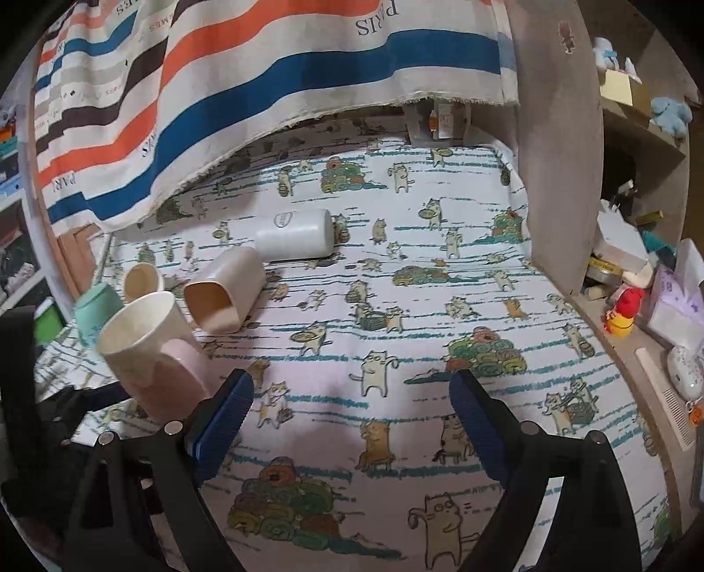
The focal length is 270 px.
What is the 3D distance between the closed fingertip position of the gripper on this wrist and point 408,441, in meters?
0.08

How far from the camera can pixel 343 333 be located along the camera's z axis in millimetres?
263

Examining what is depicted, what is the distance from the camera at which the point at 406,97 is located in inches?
11.85

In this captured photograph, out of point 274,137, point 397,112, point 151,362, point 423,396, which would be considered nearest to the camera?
point 151,362

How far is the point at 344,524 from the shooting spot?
0.12 meters

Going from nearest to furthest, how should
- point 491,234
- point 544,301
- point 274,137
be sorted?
point 544,301 → point 491,234 → point 274,137

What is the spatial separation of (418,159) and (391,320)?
0.28m

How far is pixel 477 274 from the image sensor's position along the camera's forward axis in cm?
32.8

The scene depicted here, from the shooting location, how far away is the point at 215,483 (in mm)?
142

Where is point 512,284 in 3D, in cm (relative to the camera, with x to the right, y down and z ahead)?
(20.5, -1.7, 30.2)

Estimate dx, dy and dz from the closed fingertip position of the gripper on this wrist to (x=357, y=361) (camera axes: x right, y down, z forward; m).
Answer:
(0.003, 0.020, 0.105)

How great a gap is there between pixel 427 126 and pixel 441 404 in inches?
15.32

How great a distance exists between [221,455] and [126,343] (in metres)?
0.18

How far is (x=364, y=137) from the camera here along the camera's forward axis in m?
0.48

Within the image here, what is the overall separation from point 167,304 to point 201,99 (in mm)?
324

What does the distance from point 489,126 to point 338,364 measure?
48.8 cm

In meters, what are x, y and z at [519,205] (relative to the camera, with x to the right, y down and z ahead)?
(0.278, -0.153, 0.369)

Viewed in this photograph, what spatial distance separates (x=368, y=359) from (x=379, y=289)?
0.381ft

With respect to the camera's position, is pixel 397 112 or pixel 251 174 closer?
pixel 251 174

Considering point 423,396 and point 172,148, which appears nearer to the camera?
point 423,396

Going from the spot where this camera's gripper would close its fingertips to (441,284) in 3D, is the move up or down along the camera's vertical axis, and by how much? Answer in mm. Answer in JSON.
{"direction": "up", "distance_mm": 52}

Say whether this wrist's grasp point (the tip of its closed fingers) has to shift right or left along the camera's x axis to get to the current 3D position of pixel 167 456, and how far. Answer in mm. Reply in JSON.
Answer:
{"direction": "left", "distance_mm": 55}

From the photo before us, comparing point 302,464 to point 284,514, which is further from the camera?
point 302,464

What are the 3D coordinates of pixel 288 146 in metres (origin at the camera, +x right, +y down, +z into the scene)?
(-0.141, -0.331, 0.517)

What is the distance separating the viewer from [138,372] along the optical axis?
139 millimetres

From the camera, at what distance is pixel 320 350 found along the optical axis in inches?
9.74

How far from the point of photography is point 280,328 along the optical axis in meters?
0.28
